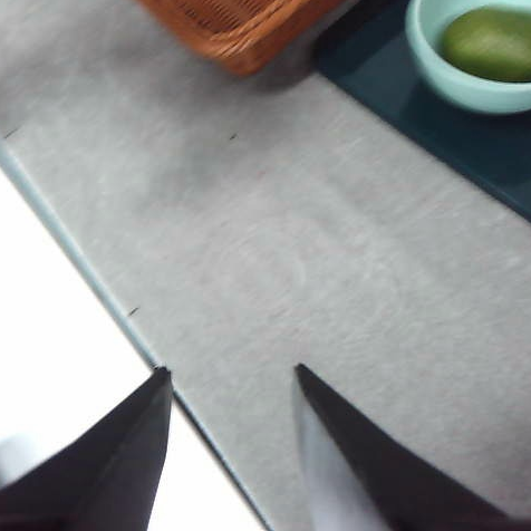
Looking at the wrist camera feed, what's the up/down separation between the small dark green avocado at (505,42) and the gripper's pointing line in cm? A rough figure will do. Return JSON. Count up as positive. Answer: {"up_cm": 9}
distance left right from fingers to the small dark green avocado at (505,42) in cm? A rough figure will do. Return JSON. Use signs: + is right. Answer: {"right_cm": 17}
please estimate depth for the small dark green avocado at (505,42)
(in cm) A rough figure will do. Return JSON. Answer: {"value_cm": 31}
